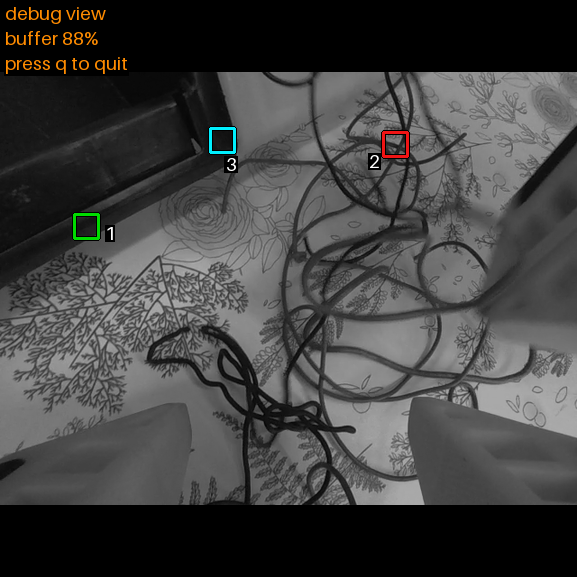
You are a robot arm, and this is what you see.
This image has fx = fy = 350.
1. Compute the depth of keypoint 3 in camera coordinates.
About 0.118 metres
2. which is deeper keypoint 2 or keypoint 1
Keypoint 2
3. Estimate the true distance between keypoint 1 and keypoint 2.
About 0.160 metres
